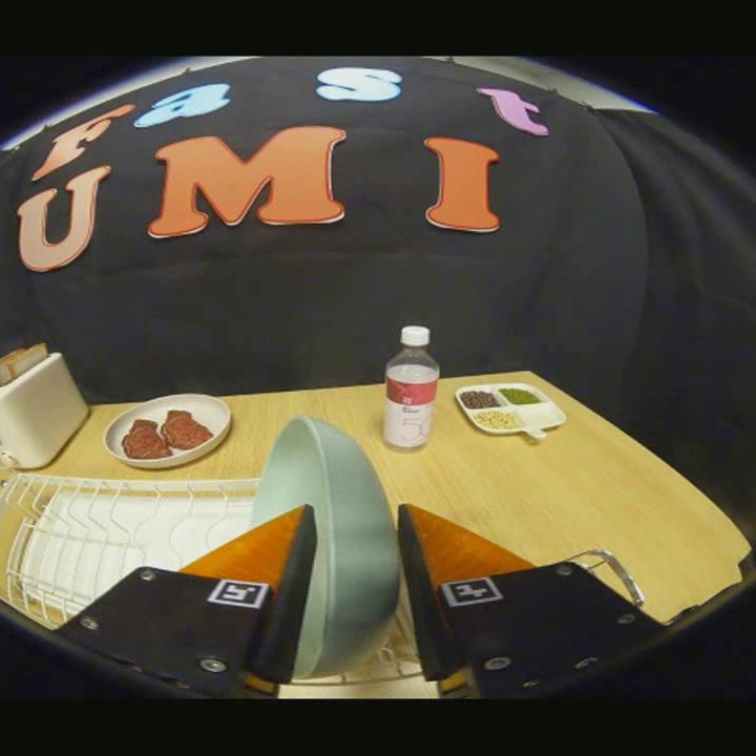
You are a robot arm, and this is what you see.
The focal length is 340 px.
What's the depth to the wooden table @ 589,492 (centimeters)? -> It's roughly 31.1 centimeters from the lens.
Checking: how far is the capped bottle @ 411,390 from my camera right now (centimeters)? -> Roughly 36.5 centimeters.
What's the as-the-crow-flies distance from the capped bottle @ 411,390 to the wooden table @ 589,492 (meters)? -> About 0.261 meters apart.
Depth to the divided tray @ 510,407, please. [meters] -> Somewhere near 0.481 meters.
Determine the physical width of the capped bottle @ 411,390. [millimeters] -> Best guess: 57 millimeters.
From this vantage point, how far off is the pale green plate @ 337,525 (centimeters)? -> Looks like 11.1 centimeters.
